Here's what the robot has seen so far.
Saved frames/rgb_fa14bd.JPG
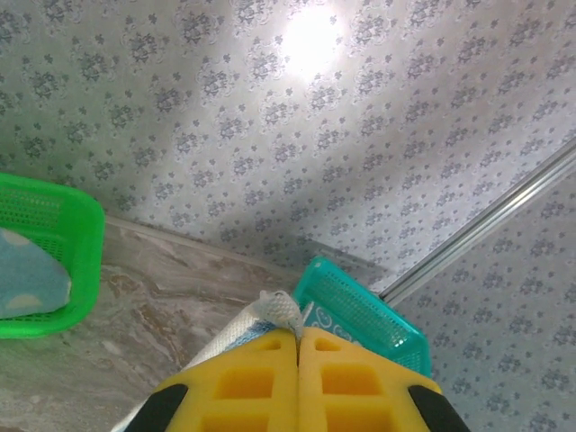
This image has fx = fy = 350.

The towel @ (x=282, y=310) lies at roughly 9.0 centimeters from the camera.
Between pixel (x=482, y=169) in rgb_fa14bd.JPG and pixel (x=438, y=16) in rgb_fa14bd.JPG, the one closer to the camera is pixel (x=438, y=16) in rgb_fa14bd.JPG.
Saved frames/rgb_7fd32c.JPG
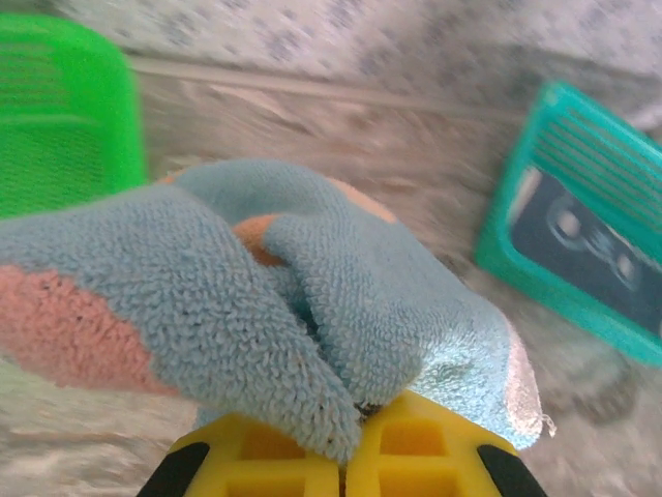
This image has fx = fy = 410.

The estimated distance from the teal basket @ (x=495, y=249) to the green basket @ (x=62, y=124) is 45.4 centimeters.
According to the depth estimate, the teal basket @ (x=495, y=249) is 40.5 centimeters from the camera.
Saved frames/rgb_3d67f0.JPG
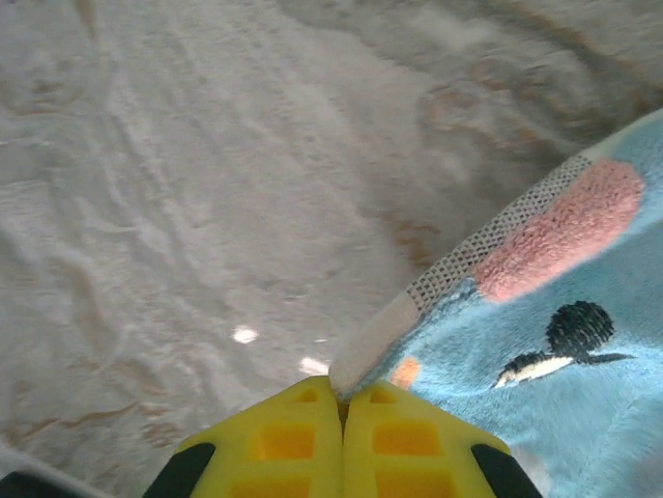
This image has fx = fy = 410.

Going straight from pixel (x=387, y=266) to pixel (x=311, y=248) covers 4.0 centimeters.
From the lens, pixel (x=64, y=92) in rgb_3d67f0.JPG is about 21.4 centimeters away.
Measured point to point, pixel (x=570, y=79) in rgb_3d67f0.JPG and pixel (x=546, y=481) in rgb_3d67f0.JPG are 19.9 centimeters apart.
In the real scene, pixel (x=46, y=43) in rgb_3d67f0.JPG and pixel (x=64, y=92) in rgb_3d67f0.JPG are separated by 2.7 centimeters, point to point.
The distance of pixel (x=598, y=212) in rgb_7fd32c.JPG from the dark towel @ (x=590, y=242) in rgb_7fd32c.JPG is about 9.9 centimeters.
